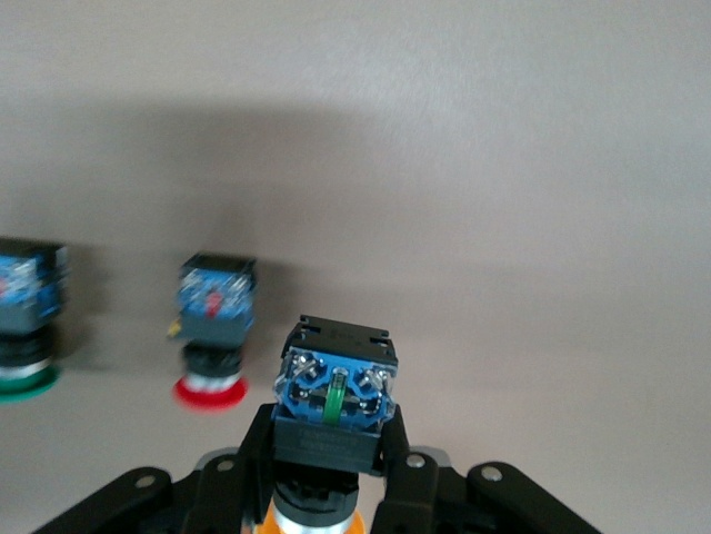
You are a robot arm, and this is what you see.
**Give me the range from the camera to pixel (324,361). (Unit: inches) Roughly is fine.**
6 inches

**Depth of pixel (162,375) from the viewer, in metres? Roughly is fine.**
0.25 metres

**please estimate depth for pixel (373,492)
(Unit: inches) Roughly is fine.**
12 inches

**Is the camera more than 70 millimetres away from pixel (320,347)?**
Yes

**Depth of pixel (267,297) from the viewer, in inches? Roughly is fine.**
10 inches

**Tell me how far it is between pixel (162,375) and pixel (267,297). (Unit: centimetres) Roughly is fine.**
8 centimetres

